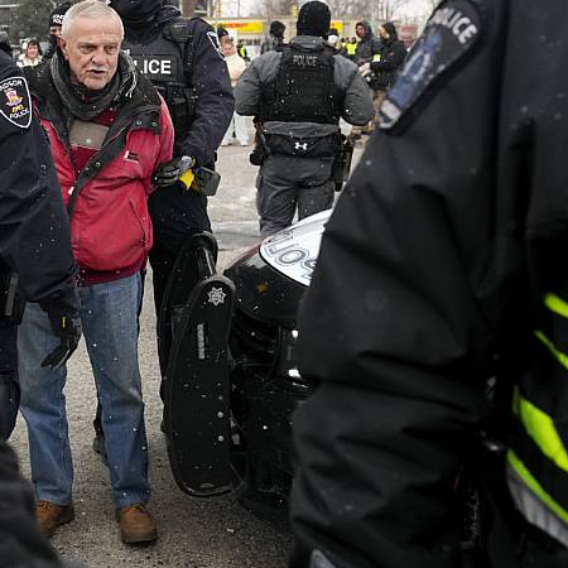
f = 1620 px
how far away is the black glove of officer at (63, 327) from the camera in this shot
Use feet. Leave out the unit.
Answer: 15.4
